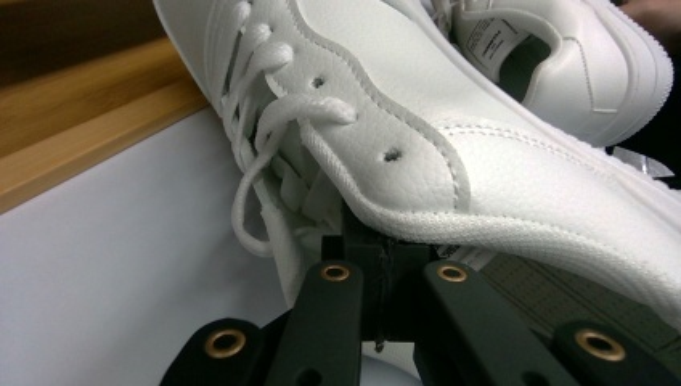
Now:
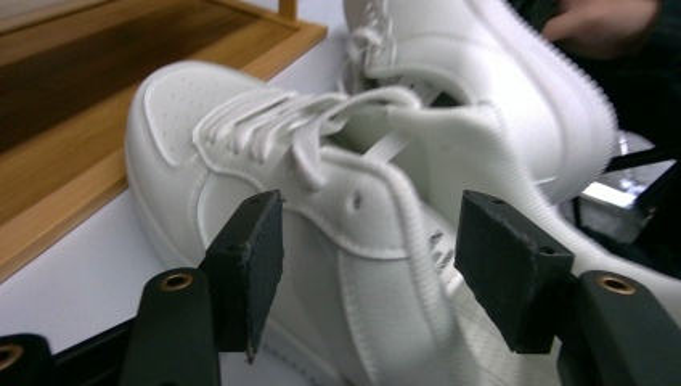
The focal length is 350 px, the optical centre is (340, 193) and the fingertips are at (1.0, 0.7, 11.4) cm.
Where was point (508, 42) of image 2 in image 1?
[587, 1]
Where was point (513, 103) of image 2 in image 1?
[592, 42]
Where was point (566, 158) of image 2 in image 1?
[629, 94]
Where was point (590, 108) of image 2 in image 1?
[656, 56]
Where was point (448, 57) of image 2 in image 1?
[542, 4]
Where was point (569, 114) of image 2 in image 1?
[637, 57]
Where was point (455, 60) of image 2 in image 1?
[547, 6]
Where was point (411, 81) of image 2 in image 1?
[497, 29]
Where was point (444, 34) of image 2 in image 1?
out of view
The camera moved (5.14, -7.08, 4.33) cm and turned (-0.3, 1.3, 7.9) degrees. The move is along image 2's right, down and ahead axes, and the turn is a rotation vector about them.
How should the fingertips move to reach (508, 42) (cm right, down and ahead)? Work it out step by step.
Same point in image 1: (587, 1)
Lens distortion: small
With the camera's turn undone = (587, 1) rotated by (0.3, -1.3, -7.9) degrees = (548, -30)
Disparity in y = -30 - 42 = -72 px
Pixels from centre = -30 - 193 = -223 px
Depth = (focal length * move down - pixels from centre * move ahead) / disparity = (350 * (-7.08) - (-223) * 4.33) / (-72) = (-2478 - (-965.59)) / (-72) = -1512.41 / (-72) = 21.0 cm
Right of the camera = (x - centre x) * depth / focal length = (508 - 340) * 21.0 / 350 = 10.1 cm
Down from the camera = (y - centre y) * depth / focal length = (42 - 193) * 21.0 / 350 = -9.1 cm
Offset = (right, down, depth) - fingertips = (10.1, -9.1, 21.0) - (1.0, 0.7, 11.4) = (9.1, -9.8, 9.6) cm
Is that point where the fingertips would close? no
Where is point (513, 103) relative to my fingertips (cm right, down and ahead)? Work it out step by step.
Same point in image 1: (592, 42)
Lens distortion: small
With the camera's turn undone = (592, 42) rotated by (0.3, -1.3, -7.9) degrees = (558, 10)
Disparity in y = 10 - 103 = -93 px
Pixels from centre = 10 - 193 = -183 px
Depth = (focal length * move down - pixels from centre * move ahead) / disparity = (350 * (-7.08) - (-183) * 4.33) / (-93) = (-2478 - (-792.39)) / (-93) = -1685.61 / (-93) = 18.1 cm
Right of the camera = (x - centre x) * depth / focal length = (513 - 340) * 18.1 / 350 = 8.9 cm
Down from the camera = (y - centre y) * depth / focal length = (103 - 193) * 18.1 / 350 = -4.7 cm
Offset = (right, down, depth) - fingertips = (8.9, -4.7, 18.1) - (1.0, 0.7, 11.4) = (7.9, -5.4, 6.7) cm
Is that point where the fingertips would close? no
